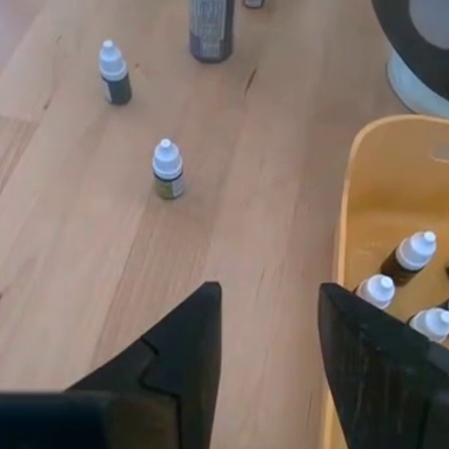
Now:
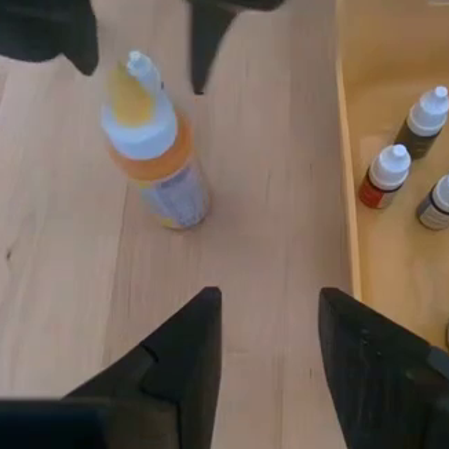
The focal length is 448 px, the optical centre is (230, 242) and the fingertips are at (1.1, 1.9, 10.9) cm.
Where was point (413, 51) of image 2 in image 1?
[411, 191]
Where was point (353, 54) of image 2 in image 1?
[360, 182]
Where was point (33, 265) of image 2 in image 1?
[21, 313]
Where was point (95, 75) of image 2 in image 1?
[123, 145]
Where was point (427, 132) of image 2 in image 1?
[412, 267]
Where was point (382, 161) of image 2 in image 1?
[369, 287]
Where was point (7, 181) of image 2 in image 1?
[15, 224]
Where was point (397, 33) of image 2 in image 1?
[400, 174]
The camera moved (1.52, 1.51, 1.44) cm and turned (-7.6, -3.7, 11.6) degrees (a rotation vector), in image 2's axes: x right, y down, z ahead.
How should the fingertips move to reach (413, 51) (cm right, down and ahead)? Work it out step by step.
Match in image 1: (411, 191)
Lens distortion: small
Without the rotation = (411, 191) rotated by (7.6, 3.7, -11.6) degrees = (430, 87)
Disparity in y = 87 − 51 = 36 px
Pixels from centre = 87 − 242 = -155 px
Depth = (focal length × move down − pixels from centre × move ahead) ÷ disparity = (448 × 1.51 − (-155) × 1.44) ÷ 36 = (676.48 − (-223.2)) ÷ 36 = 899.68 ÷ 36 = 25.0 cm
Right of the camera ≈ 10.4 cm
Down from the camera ≈ -10.8 cm
From the fingertips = (right, down, depth) − fingertips = (10.4, -10.8, 25.0) − (1.1, 1.9, 10.9) = (9.3, -12.7, 14.1) cm
Between the fingers? no
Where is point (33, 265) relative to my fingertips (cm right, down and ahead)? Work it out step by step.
Match in image 1: (21, 313)
Lens distortion: small
Without the rotation = (21, 313) rotated by (7.6, 3.7, -11.6) degrees = (70, 288)
Disparity in x = 70 − 33 = 37 px
Pixels from centre = 70 − 230 = -160 px
Depth = (focal length × move right − pixels from centre × move ahead) ÷ disparity = (448 × 1.52 − (-160) × 1.44) ÷ 37 = (680.96 − (-230.4)) ÷ 37 = 911.36 ÷ 37 = 24.6 cm
Right of the camera = (x − centre x) × depth ÷ focal length = (33 − 230) × 24.6 ÷ 448 = -10.8 cm
Down from the camera = (y − centre y) × depth ÷ focal length = (265 − 242) × 24.6 ÷ 448 = 1.3 cm
From the fingertips = (right, down, depth) − fingertips = (-10.8, 1.3, 24.6) − (1.1, 1.9, 10.9) = (-11.9, -0.6, 13.7) cm
Between the fingers? no
